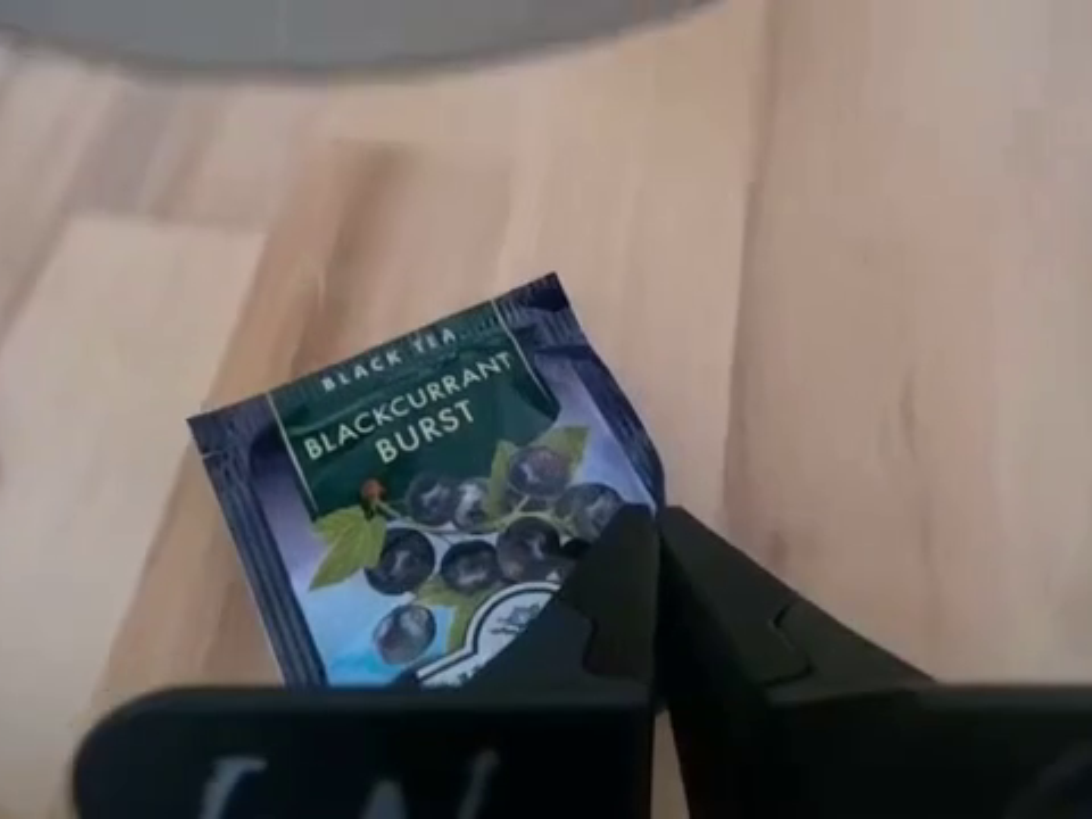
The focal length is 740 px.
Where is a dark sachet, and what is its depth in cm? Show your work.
Location: (424, 476)
Endpoints: (251, 580), (639, 424)
Span in pixels = √((639 - 251)² + (580 - 424)²) = 418 px
Actual span ≈ 6.4 cm
Distance = focal length · actual span / span in pixels = 740 · 6.4 / 418 = 11.3 cm
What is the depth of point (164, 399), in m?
0.13
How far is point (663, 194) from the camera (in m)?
0.15
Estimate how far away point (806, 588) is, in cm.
11.7
